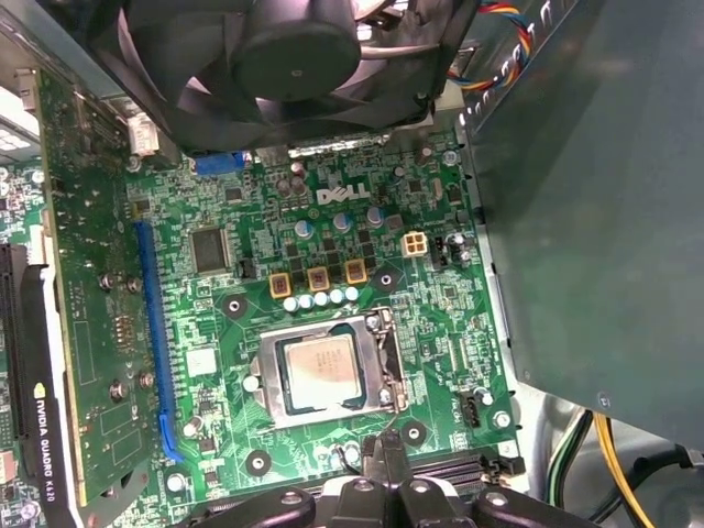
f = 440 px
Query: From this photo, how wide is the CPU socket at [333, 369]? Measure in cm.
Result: About 4.5 cm.
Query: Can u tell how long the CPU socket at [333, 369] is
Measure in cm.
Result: Around 6.8 cm long.
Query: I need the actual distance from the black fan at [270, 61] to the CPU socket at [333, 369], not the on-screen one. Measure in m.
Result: My estimate is 0.136 m.
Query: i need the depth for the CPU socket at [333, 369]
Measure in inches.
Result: Roughly 8.0 in.
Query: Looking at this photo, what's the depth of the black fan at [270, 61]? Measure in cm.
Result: Maybe 11.7 cm.
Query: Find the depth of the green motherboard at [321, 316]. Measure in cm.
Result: Roughly 21.3 cm from the viewpoint.
